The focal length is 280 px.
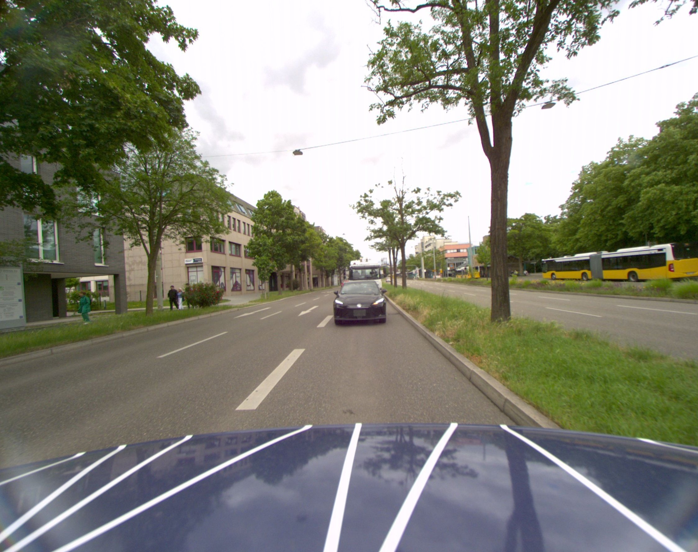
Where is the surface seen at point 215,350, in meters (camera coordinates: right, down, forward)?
(-3.43, 1.92, 7.37)

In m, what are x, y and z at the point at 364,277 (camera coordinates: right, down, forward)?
(1.08, 0.15, 20.31)

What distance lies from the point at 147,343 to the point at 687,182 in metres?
37.6

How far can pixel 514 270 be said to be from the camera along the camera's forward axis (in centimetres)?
6188

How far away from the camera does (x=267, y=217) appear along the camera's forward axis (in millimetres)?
31150

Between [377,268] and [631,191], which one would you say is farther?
[631,191]

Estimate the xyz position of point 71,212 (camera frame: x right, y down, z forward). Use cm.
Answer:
(-1104, -249, 1171)

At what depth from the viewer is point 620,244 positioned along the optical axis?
1219 inches

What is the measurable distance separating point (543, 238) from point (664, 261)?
3510 cm

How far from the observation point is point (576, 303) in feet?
48.8

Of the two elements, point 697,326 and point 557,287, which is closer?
point 697,326

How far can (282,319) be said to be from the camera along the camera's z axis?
12790 mm

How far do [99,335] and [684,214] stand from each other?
36.6 m

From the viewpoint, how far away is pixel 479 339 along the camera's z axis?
253 inches

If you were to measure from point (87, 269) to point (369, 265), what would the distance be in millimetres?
18700

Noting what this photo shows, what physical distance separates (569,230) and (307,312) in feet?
134

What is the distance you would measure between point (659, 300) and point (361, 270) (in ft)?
51.5

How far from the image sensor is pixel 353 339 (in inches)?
327

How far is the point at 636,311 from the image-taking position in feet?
38.0

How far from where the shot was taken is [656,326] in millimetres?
8289

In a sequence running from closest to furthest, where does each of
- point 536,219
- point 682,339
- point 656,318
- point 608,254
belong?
point 682,339
point 656,318
point 608,254
point 536,219

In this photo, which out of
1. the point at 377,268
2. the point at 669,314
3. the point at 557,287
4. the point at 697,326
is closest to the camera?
the point at 697,326

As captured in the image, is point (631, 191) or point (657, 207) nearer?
point (657, 207)
